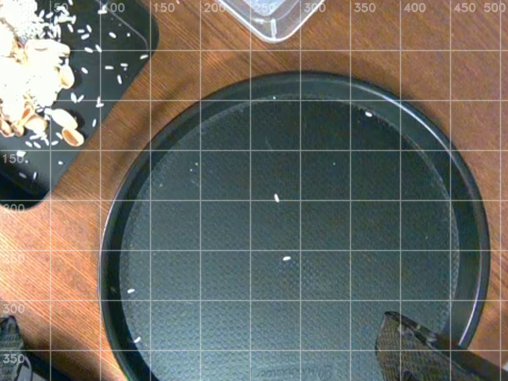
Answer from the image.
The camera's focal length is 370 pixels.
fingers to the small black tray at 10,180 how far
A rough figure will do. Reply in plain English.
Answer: 11 inches from the fingertips.
